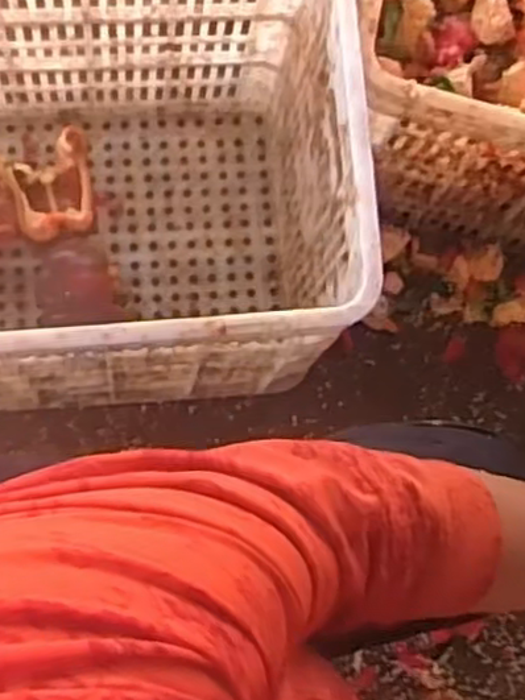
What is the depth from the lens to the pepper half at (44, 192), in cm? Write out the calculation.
Edges: (62, 128), (85, 235)
True span across the line of sight ~ 12.0 cm
Span in the image = sqrt((85 - 62)**2 + (235 - 128)**2) = 109 px
Focal length ~ 850 px
Distance = focal length * true span / span in the image = 850 * 12.0 / 109 = 93.6 cm
